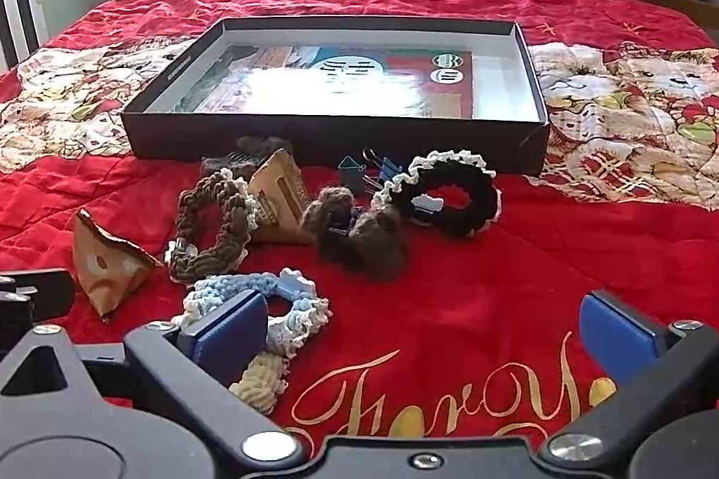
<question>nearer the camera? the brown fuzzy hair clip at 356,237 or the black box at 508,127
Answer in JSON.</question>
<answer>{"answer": "brown fuzzy hair clip"}</answer>
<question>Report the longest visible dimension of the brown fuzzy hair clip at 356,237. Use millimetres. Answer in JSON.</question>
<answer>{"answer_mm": 58}</answer>
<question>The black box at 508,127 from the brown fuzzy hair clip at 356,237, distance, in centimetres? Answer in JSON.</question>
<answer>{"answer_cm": 13.7}</answer>
